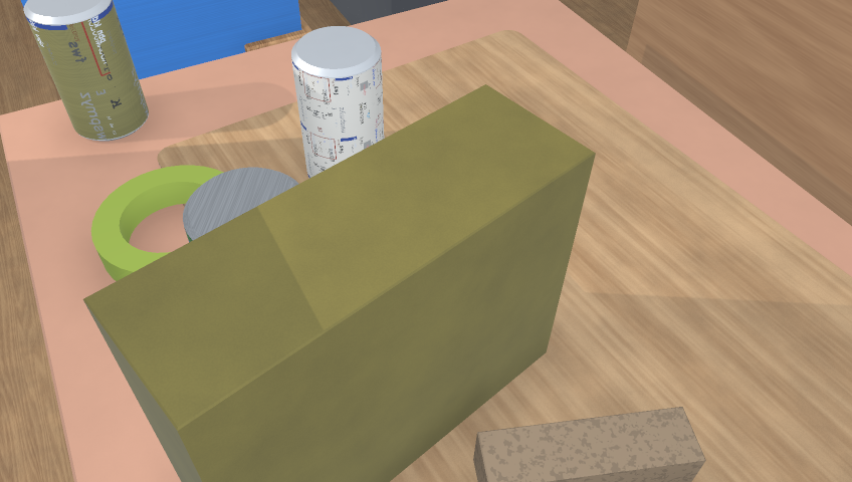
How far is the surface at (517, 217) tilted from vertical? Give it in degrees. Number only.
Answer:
0
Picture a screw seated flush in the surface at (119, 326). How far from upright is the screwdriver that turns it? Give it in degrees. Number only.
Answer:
0
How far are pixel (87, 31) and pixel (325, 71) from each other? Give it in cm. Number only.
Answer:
21
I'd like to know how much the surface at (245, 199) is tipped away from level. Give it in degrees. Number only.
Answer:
0
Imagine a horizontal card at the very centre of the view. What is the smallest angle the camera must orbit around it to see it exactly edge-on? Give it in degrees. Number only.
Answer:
47
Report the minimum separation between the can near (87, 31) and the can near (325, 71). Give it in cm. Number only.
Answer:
16
